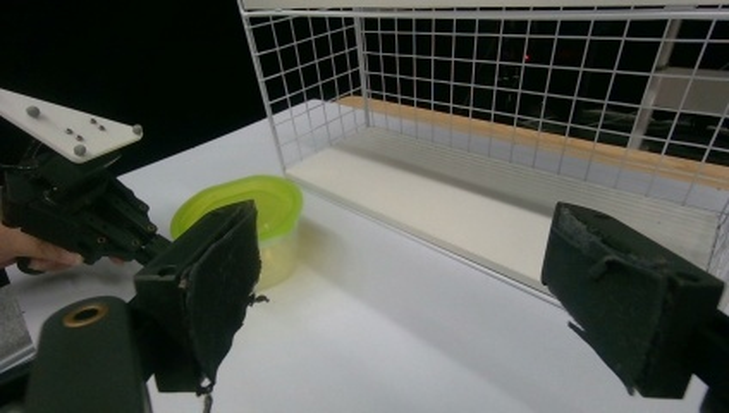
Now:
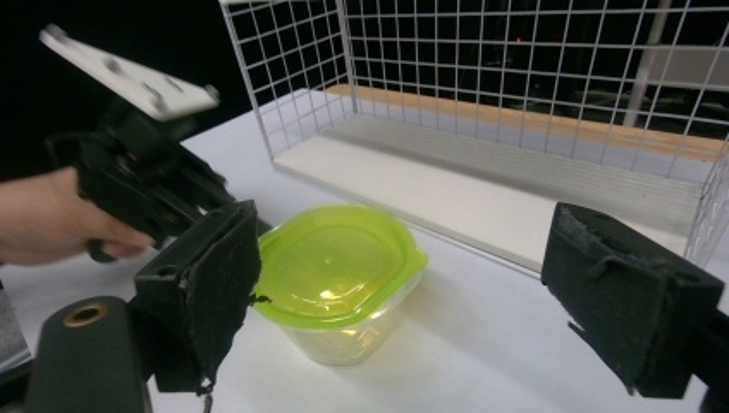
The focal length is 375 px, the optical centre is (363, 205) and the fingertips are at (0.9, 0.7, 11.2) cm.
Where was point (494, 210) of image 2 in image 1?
[505, 230]
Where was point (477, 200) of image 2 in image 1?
[488, 219]
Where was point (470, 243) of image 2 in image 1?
[478, 262]
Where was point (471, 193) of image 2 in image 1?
[484, 212]
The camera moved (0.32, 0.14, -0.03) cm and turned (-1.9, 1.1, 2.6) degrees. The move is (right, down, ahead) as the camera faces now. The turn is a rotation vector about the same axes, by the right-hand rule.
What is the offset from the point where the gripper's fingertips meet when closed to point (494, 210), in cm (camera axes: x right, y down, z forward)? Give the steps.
Same point in image 1: (505, 230)
Lens distortion: small
Corrected for the turn = (505, 230) rotated by (1.9, -1.1, -2.6) degrees = (497, 211)
Shift in x = 497 - 494 = 3 px, too small to triangulate
Estimated depth: about 32.0 cm
Right of the camera = (x - centre x) * depth / focal length = (494 - 363) * 32.0 / 375 = 11.2 cm
Down from the camera = (y - centre y) * depth / focal length = (210 - 205) * 32.0 / 375 = 0.4 cm
From the fingertips = (right, down, depth) - fingertips = (11.2, 0.4, 32.0) - (0.9, 0.7, 11.2) = (10.3, -0.3, 20.8) cm
Between the fingers? no
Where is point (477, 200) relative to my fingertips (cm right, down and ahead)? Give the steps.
Same point in image 1: (488, 219)
Lens distortion: small
Corrected for the turn = (488, 219) rotated by (1.9, -1.1, -2.6) degrees = (480, 201)
Shift in x = 480 - 477 = 3 px, too small to triangulate
Estimated depth: about 33.5 cm
Right of the camera = (x - centre x) * depth / focal length = (477 - 363) * 33.5 / 375 = 10.2 cm
Down from the camera = (y - centre y) * depth / focal length = (200 - 205) * 33.5 / 375 = -0.4 cm
From the fingertips = (right, down, depth) - fingertips = (10.2, -0.4, 33.5) - (0.9, 0.7, 11.2) = (9.3, -1.1, 22.3) cm
Between the fingers? no
